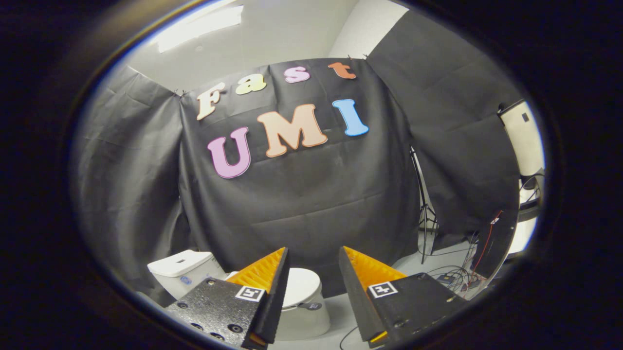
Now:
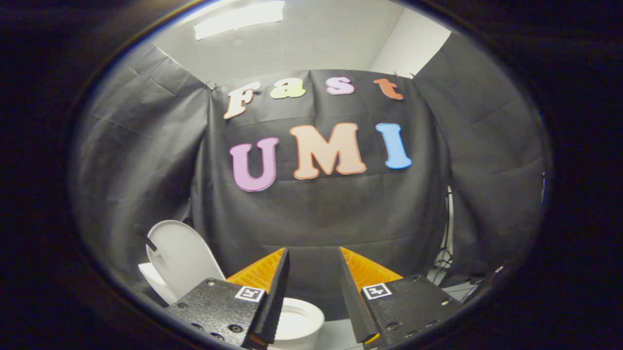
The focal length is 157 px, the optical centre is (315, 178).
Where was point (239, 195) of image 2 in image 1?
[222, 184]
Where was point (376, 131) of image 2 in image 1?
[333, 107]
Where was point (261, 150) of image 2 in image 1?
[235, 140]
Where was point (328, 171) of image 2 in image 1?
[294, 146]
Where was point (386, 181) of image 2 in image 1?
[348, 147]
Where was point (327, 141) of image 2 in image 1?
[290, 121]
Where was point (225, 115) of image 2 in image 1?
[197, 117]
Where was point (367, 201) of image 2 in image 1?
[334, 167]
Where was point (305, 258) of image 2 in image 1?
[292, 228]
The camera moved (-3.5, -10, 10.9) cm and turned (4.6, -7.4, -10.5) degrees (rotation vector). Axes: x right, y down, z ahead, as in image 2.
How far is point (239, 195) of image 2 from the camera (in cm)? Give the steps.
Same point in image 1: (222, 184)
Lens distortion: too large to triangulate
Estimated depth ≈ 77.8 cm
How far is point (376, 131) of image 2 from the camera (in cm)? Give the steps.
Same point in image 1: (333, 107)
Lens distortion: too large to triangulate
Estimated depth ≈ 82.2 cm
